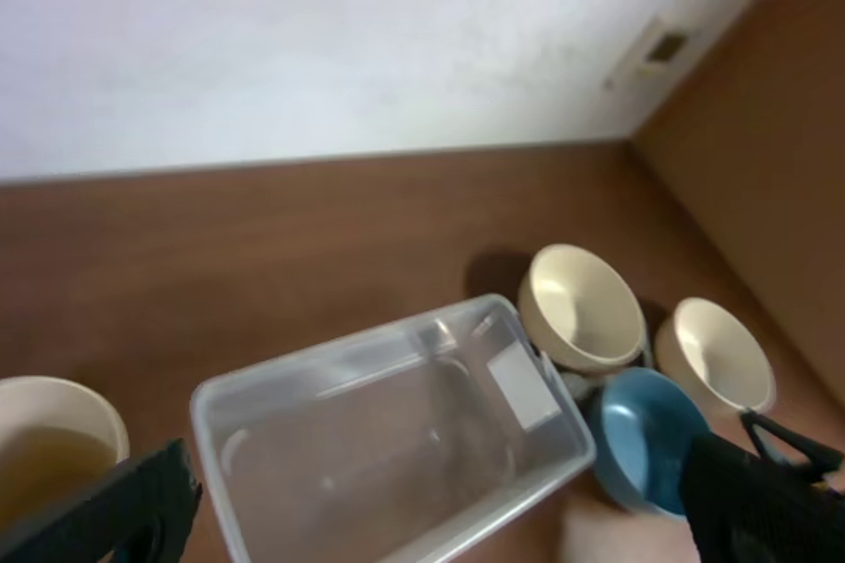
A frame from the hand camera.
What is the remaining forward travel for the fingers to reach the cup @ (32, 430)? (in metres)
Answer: Approx. 0.164 metres.
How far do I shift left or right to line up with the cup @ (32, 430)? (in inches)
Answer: Should be 9.9 inches left.
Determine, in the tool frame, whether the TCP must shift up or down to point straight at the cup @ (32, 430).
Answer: In gripper coordinates, pointing straight at the cup @ (32, 430) requires the gripper to move down.
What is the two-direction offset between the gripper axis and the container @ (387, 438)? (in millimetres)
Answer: The gripper should go 55 millimetres left and 286 millimetres down.
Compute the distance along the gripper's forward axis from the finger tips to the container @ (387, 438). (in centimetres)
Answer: The container @ (387, 438): 31.1 centimetres.
